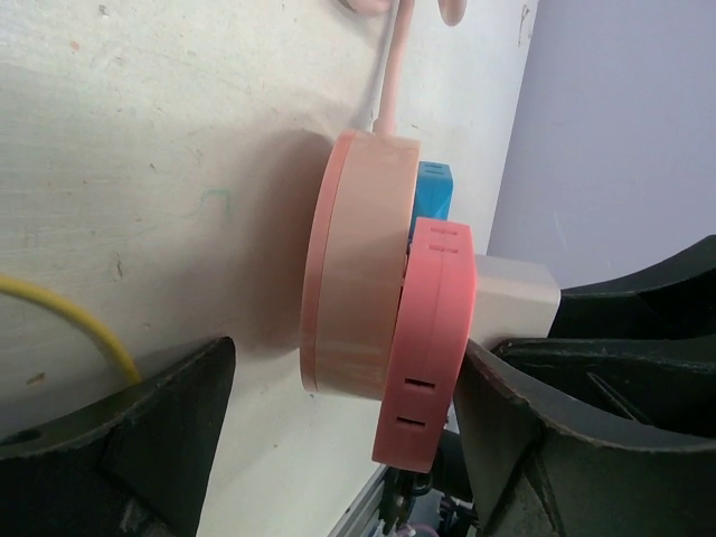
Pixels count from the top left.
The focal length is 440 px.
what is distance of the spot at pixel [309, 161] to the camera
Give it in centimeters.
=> 17.3
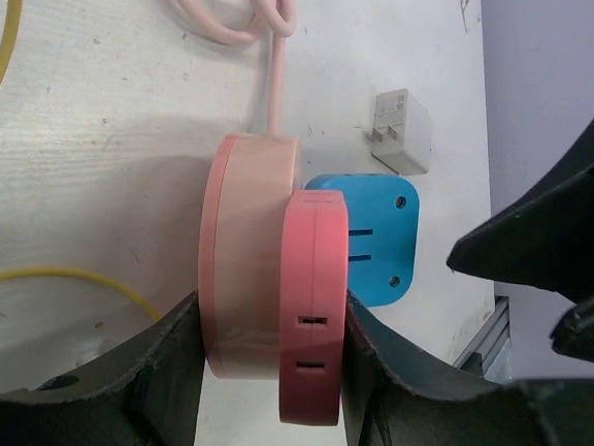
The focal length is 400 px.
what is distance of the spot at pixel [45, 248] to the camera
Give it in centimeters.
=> 14.2
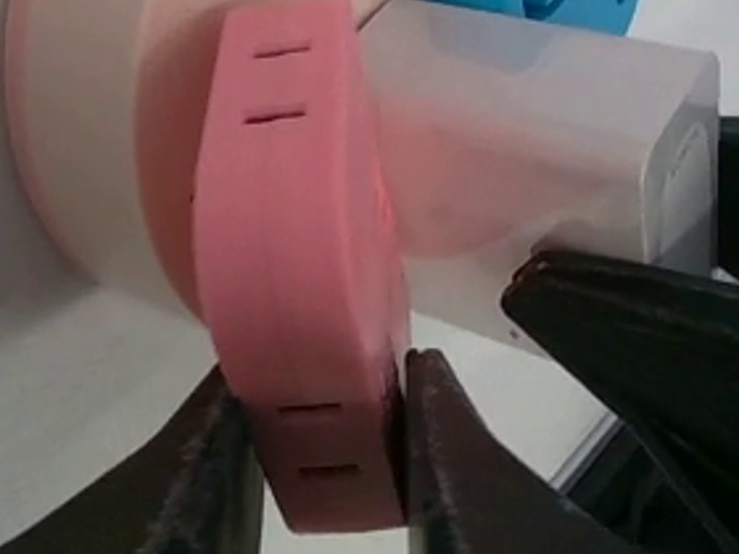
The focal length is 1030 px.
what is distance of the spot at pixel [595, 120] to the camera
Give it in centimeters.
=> 13.7
